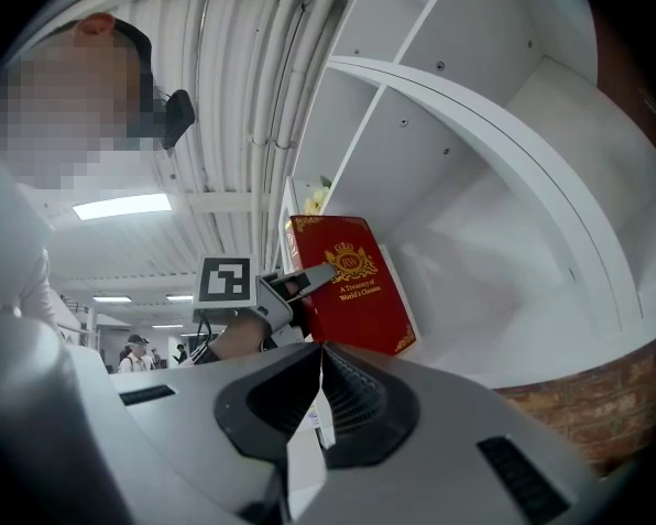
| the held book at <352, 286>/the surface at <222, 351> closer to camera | The surface at <222, 351> |
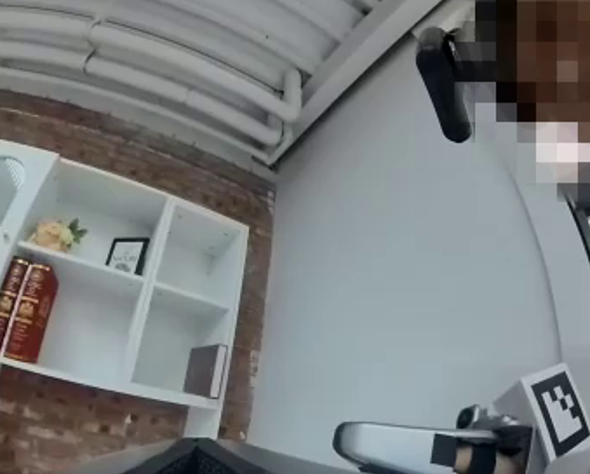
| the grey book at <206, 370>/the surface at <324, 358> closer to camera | The grey book at <206, 370> |
